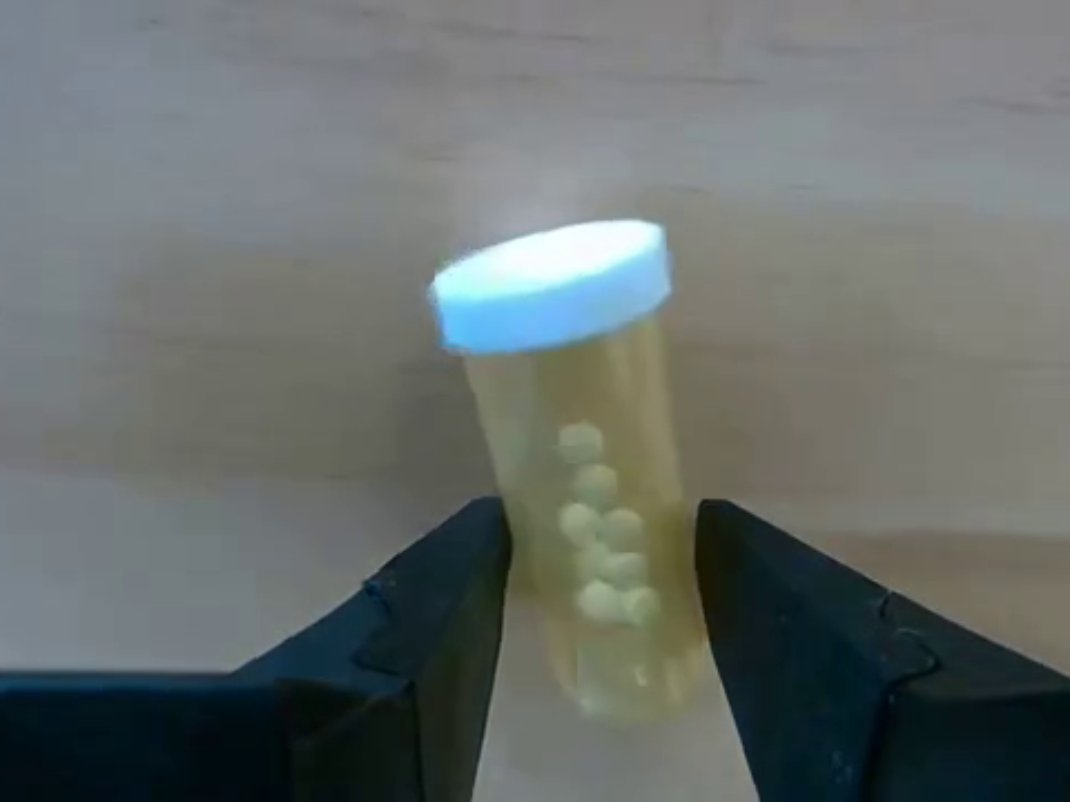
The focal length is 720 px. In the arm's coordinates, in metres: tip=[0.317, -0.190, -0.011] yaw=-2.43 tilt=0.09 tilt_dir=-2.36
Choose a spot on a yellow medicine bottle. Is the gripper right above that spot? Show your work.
Yellow medicine bottle: at (585, 502)
Going straight down, the gripper lands at: (613, 532)
Offset right in the image ≈ -0.006 m
Offset up in the image ≈ 0.010 m
Image right, in the arm's axes = (cos(yaw), sin(yaw)) = (cos(-2.43), sin(-2.43)) = (-0.757, -0.653)
Image up, in the arm's axes = (-sin(yaw), cos(yaw)) = (0.653, -0.757)
Move = offset right · image right + offset up · image up = -0.006 · (-0.757, -0.653) + 0.010 · (0.653, -0.757) = (0.011, -0.004) m
Target = tip + move = (0.317, -0.190) + (0.011, -0.004) = (0.328, -0.194) m
Length of the move = √(0.011² + (-0.004)²) = 0.012 m
Lined up (within 0.02 m)? 0.012 < 0.02, so yes
